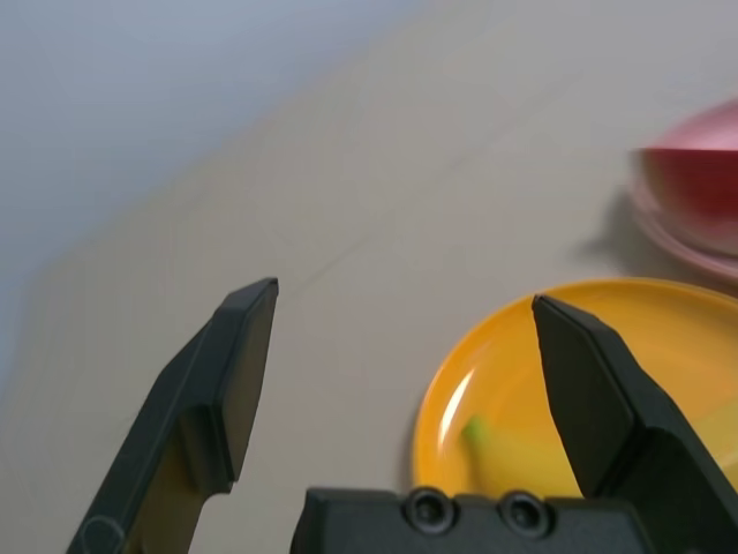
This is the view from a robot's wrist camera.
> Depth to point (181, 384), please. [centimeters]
8.1 cm
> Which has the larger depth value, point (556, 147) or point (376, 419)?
point (556, 147)
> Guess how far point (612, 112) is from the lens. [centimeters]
37.6 cm
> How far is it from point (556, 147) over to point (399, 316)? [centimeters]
19.7 cm
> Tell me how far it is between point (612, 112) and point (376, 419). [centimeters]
31.4 cm
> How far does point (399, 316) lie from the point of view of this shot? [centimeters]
34.7 cm
